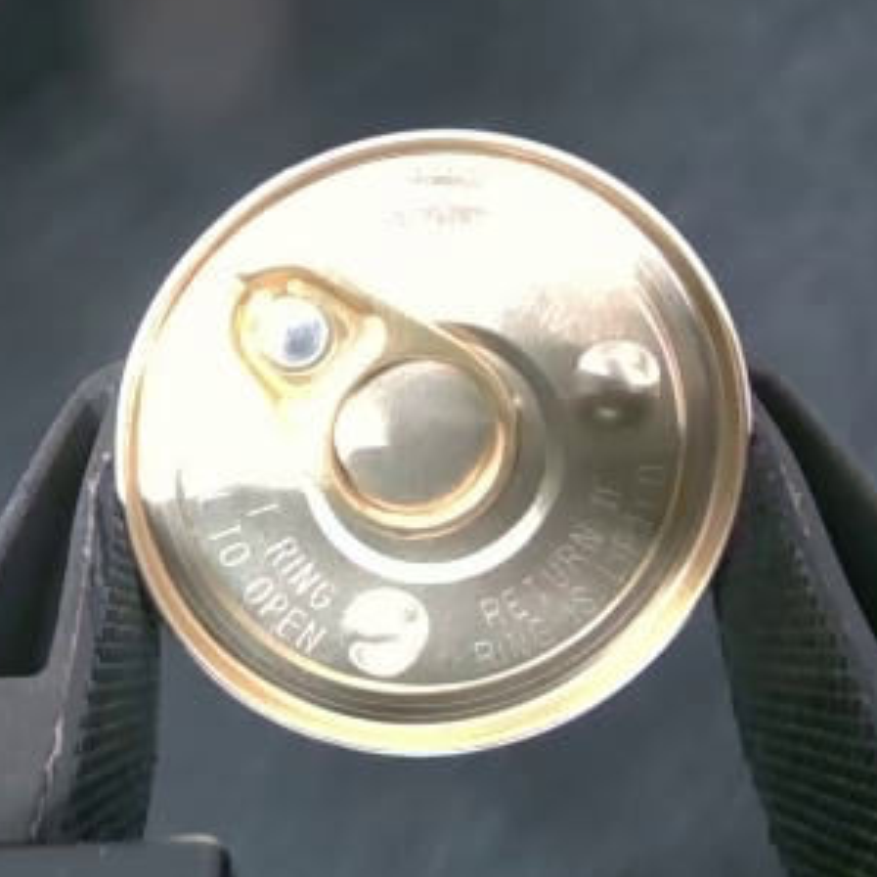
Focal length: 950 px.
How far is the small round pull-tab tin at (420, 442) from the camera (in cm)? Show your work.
Real span: about 6.7 cm
Endpoints: (118, 442), (746, 442)
Apparent span = 746 - 118 = 628 px
Depth = focal length * real span / apparent span = 950 * 6.7 / 628 = 10.1 cm
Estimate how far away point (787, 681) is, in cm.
9.1
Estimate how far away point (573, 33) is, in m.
0.201
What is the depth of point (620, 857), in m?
0.213
